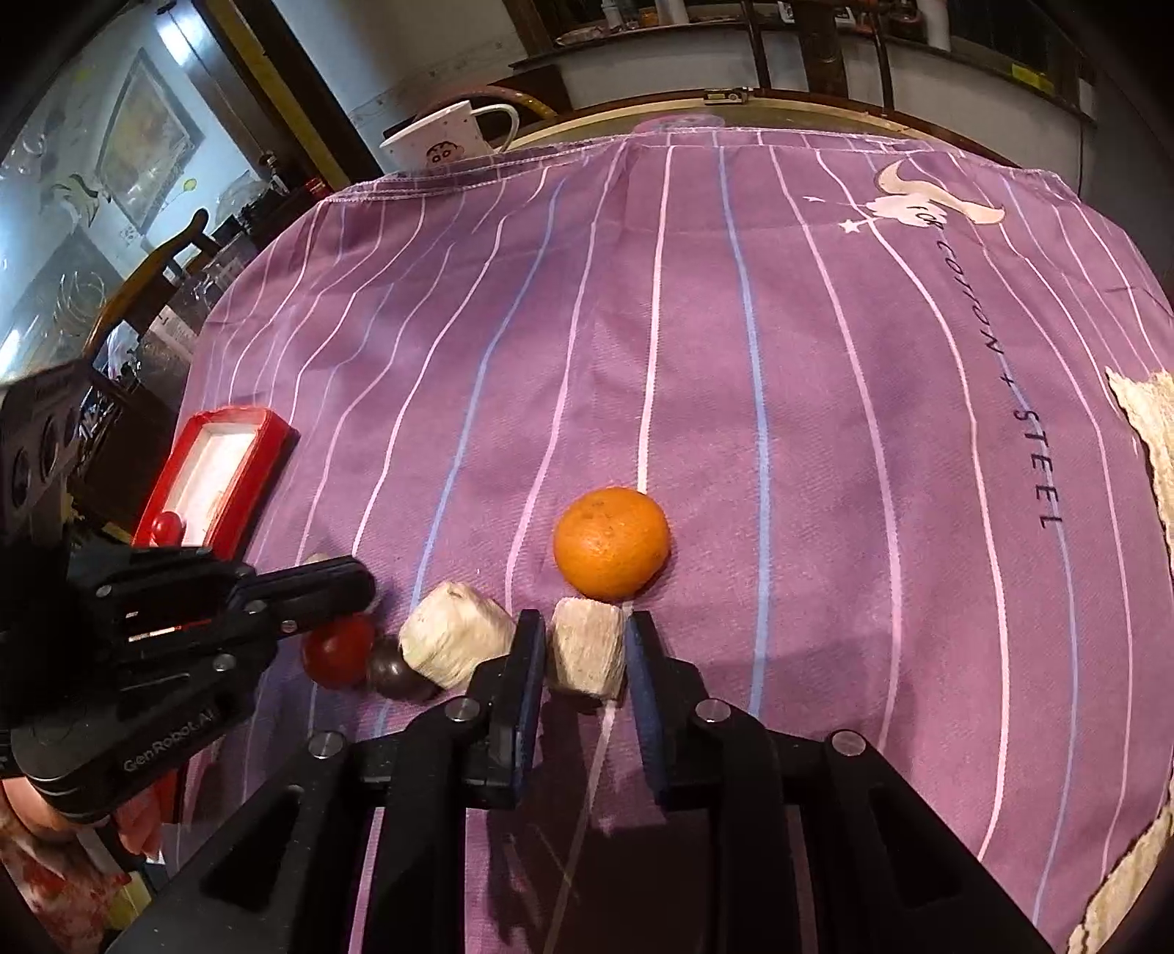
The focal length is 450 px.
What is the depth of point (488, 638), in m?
0.12
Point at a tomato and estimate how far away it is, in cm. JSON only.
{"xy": [338, 650], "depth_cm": 13.8}
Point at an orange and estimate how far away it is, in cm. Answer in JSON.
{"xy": [611, 541], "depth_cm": 12.3}
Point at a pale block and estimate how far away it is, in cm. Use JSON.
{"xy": [588, 650], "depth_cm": 11.6}
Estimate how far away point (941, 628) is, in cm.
10.1
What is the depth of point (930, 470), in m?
0.12
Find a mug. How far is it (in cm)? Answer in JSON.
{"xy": [448, 147], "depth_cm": 31.4}
